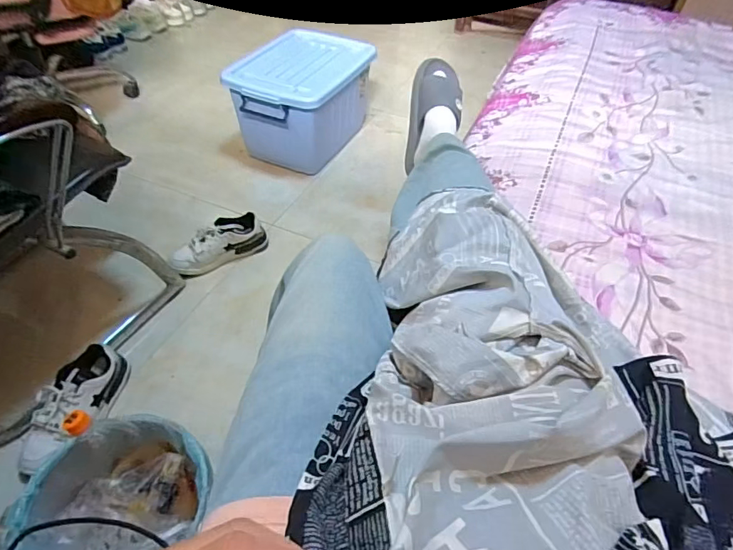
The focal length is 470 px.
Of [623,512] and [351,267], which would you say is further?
[351,267]

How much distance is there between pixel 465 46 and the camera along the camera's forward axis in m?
2.396

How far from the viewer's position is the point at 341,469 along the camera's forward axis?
0.374 m

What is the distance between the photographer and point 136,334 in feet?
3.724

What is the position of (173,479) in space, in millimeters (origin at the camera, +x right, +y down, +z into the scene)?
(-289, 307, 712)

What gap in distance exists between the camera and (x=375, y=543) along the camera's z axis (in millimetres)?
295

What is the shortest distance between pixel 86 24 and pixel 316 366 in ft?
5.492

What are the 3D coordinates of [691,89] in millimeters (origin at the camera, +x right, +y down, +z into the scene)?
(770, -440, 1125)

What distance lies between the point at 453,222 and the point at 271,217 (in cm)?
92.9

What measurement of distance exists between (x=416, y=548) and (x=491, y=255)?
360mm

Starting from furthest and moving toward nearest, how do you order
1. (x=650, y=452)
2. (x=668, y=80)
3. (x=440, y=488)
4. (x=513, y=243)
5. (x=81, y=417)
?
(x=668, y=80) > (x=81, y=417) > (x=513, y=243) > (x=650, y=452) > (x=440, y=488)

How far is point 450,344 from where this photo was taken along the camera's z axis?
435 millimetres

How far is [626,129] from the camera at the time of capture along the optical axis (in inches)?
38.97

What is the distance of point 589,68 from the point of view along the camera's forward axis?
1.155m

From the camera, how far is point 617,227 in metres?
0.779

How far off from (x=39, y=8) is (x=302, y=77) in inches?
30.29

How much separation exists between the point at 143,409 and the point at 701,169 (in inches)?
49.55

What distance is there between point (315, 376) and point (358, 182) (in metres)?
1.207

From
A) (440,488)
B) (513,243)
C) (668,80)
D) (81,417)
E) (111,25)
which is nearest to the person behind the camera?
(440,488)

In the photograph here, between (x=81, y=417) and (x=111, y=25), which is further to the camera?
(x=111, y=25)

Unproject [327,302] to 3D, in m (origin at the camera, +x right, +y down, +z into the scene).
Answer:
(-0.044, 0.032, 0.538)

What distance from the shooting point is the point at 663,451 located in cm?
48.8

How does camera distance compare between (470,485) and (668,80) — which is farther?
(668,80)
